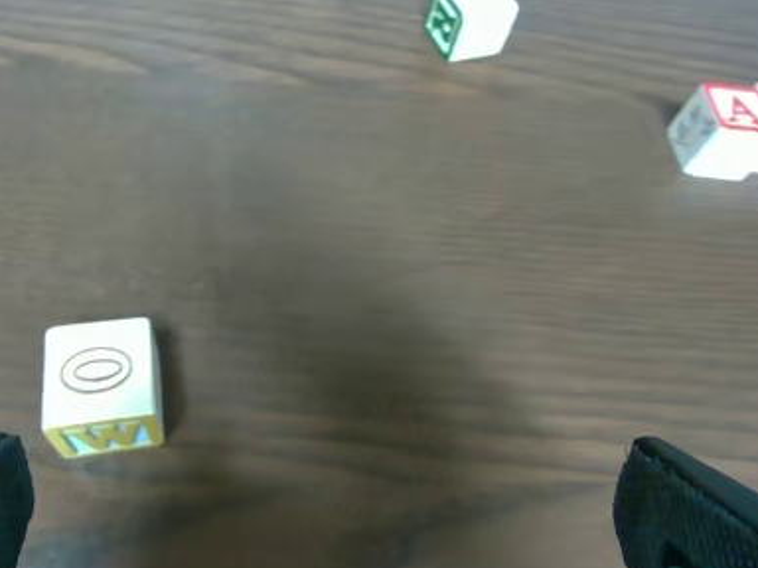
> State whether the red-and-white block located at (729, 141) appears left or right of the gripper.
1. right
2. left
1. right
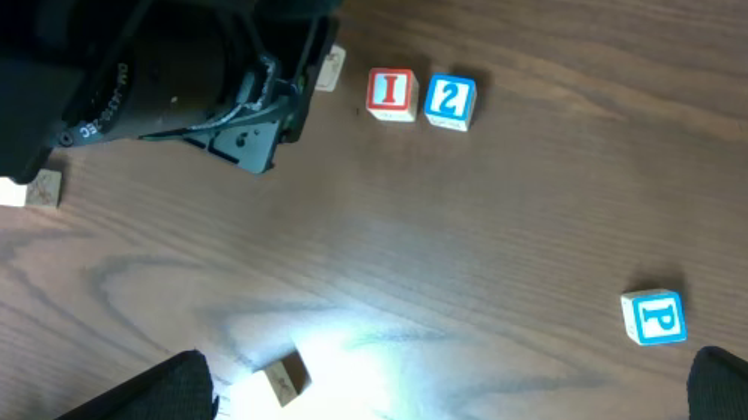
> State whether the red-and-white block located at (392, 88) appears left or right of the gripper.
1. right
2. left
2. left
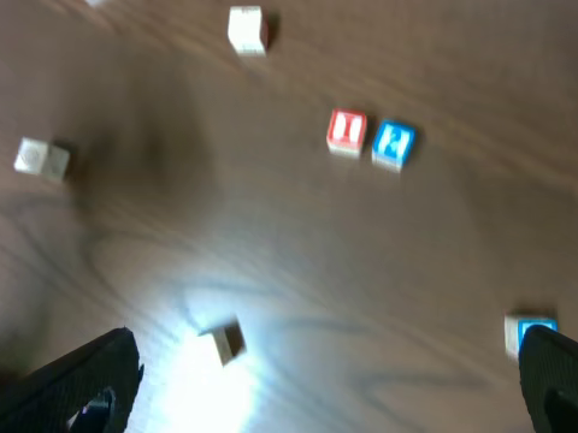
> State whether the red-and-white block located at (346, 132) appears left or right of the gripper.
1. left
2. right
2. right
